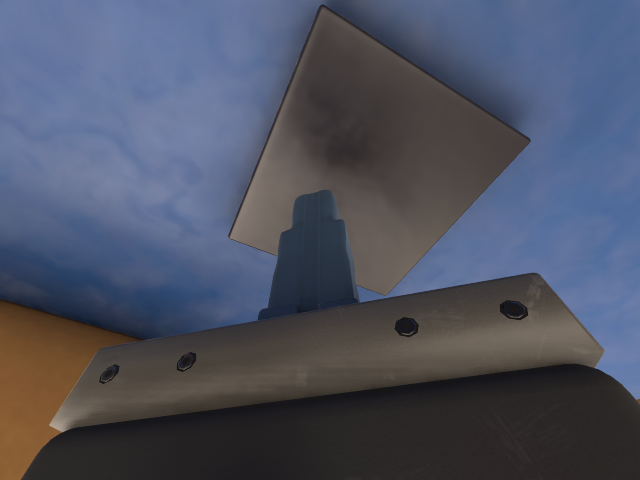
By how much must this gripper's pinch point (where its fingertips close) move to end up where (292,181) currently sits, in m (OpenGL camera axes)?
(-0.015, 0.018, -0.021)

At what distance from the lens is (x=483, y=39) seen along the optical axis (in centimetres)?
14.8

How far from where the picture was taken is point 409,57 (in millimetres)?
152

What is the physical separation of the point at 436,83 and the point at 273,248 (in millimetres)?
135

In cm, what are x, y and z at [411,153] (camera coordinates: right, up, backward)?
(5.1, 4.8, -16.5)

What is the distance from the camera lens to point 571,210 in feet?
0.685

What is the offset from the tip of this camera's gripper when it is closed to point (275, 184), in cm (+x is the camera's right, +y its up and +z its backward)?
(-2.5, 1.7, -2.2)

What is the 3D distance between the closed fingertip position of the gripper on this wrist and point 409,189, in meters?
0.062

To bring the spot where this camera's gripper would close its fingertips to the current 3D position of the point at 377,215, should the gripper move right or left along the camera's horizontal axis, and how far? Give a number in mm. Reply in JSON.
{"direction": "right", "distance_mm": 38}

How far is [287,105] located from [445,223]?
122mm

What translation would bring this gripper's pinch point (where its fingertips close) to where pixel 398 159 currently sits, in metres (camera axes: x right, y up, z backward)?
(0.045, 0.029, -0.013)

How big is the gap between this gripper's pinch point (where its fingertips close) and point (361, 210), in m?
0.043

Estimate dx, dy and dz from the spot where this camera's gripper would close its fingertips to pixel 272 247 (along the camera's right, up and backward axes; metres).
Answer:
(-0.032, -0.021, -0.051)

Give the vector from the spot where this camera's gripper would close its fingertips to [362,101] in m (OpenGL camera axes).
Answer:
(0.022, 0.053, 0.005)

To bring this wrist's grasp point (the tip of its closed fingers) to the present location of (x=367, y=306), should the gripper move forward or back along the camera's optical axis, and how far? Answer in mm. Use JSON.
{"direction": "back", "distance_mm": 86}

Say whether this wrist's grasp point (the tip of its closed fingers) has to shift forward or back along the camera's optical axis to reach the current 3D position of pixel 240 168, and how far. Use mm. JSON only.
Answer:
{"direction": "forward", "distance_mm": 35}

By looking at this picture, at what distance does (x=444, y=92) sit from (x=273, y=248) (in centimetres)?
13.6

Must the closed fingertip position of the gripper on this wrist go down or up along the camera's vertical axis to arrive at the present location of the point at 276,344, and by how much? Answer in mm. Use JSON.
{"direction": "down", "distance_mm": 39}

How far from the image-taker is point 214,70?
155 millimetres

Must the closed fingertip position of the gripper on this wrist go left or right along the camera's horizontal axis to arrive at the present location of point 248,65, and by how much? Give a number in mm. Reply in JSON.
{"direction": "left", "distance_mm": 36}
